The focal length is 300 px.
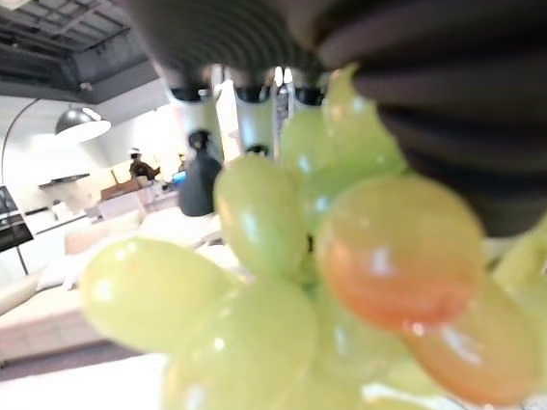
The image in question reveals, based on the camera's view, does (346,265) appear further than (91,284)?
No

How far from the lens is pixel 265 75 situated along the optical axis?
0.110m

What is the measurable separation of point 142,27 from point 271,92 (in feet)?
0.181

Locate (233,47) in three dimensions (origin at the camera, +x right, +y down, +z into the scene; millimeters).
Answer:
(-10, -41, 83)

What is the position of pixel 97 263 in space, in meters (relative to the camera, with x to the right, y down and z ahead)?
(-0.040, 0.013, 0.068)

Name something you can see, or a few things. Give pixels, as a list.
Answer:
- grapes (259, 302)

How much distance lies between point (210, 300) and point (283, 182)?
42 mm

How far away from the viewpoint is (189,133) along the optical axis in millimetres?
121

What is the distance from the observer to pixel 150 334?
0.062 meters

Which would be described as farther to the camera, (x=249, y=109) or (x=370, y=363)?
(x=249, y=109)

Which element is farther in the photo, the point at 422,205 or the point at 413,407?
the point at 413,407

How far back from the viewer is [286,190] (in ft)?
0.290

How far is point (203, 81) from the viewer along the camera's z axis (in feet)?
0.339

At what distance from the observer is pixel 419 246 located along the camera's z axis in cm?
4.1

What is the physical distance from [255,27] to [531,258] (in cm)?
9.2

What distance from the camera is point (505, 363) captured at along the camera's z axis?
4.4 centimetres

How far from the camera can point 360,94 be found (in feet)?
0.206

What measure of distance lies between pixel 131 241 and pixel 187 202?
5.7cm
